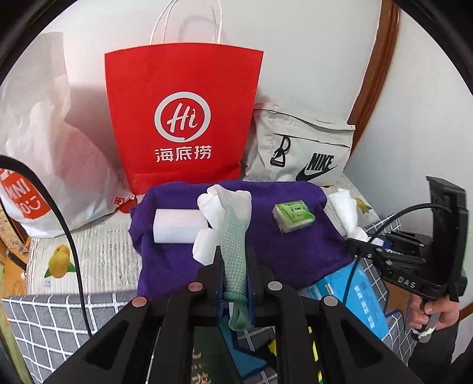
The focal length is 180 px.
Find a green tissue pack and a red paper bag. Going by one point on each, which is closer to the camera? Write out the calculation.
Green tissue pack: pixel (294, 217), depth ≈ 31.8 cm
Red paper bag: pixel (183, 118), depth ≈ 24.1 cm
Compare the depths: 24.1 < 31.8
Answer: red paper bag
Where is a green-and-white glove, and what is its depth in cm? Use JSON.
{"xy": [233, 236], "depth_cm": 11.1}
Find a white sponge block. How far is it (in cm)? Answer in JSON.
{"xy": [177, 226], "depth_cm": 25.5}
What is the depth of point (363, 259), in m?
0.309
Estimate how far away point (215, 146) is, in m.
0.295
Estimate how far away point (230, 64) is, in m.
0.197
